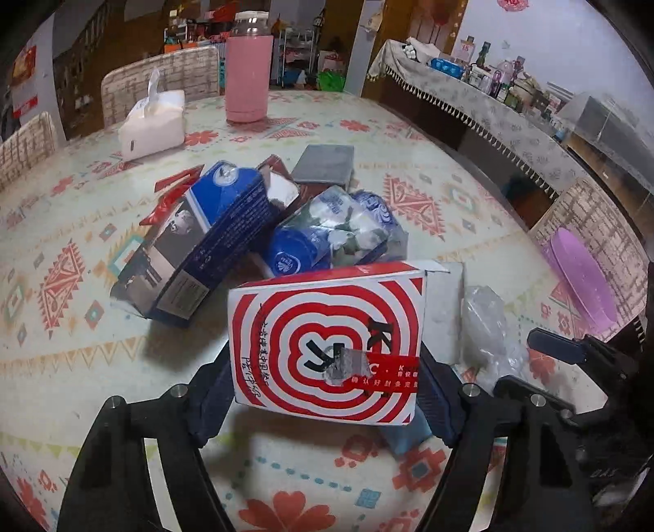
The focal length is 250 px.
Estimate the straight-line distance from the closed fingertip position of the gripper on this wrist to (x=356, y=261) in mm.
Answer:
47

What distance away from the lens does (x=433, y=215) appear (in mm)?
250

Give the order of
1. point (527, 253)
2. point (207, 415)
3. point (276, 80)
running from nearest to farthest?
point (207, 415) < point (527, 253) < point (276, 80)

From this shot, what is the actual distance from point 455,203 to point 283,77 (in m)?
3.83

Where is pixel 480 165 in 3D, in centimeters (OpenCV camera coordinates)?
(107.3, -73.5, 138.2)

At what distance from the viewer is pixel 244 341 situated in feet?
0.31

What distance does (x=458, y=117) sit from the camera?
92.4cm

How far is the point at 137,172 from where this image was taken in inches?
8.96

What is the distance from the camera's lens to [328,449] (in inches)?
4.44

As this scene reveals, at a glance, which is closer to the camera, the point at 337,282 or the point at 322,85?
the point at 337,282

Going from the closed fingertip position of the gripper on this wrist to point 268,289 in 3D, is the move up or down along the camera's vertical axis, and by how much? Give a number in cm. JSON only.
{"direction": "up", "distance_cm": 2.8}

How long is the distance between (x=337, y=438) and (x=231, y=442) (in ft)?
0.19

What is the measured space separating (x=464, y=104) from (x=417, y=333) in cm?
128.5

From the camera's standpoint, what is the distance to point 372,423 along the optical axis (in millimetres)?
86

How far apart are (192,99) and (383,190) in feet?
2.40

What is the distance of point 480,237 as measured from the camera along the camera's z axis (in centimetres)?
24.5

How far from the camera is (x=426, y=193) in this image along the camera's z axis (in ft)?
0.90

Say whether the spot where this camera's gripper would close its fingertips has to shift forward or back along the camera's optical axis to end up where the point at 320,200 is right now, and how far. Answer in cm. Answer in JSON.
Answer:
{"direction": "forward", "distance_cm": 2.8}

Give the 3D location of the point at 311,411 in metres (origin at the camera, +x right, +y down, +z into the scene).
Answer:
(-0.006, 0.055, 0.089)

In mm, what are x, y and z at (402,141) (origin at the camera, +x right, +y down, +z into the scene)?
(128, -219, 366)

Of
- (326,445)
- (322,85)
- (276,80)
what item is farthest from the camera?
(276,80)

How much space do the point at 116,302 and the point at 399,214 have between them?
0.24 meters

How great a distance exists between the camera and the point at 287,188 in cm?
17.3

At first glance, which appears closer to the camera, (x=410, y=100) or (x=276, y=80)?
(x=410, y=100)

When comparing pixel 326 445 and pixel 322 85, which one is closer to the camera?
pixel 326 445

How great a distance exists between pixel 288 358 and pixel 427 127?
1601 millimetres

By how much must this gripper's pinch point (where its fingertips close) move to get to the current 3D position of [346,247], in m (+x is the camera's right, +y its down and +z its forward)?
(0.013, -0.049, 0.014)
